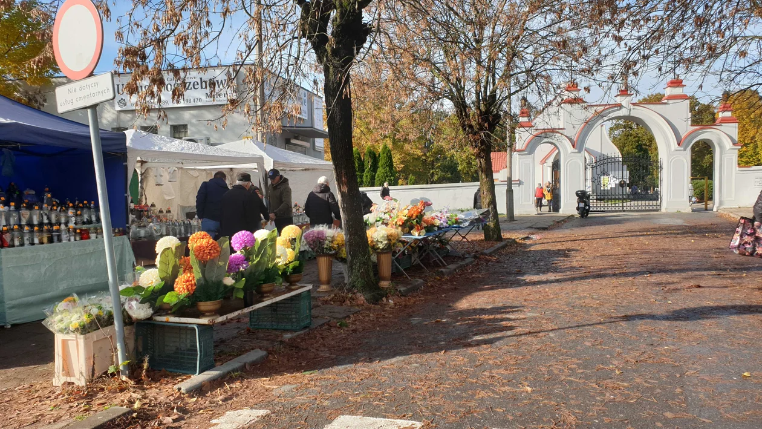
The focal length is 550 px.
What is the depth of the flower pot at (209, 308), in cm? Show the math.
Endpoints: (196, 304), (221, 304)
Physical size ≈ 21.1 cm
Size in the image = 221 − 196 = 25 px
Distance = focal length × physical size ÷ size in the image = 550 × 21.1 ÷ 25 = 464.2 cm
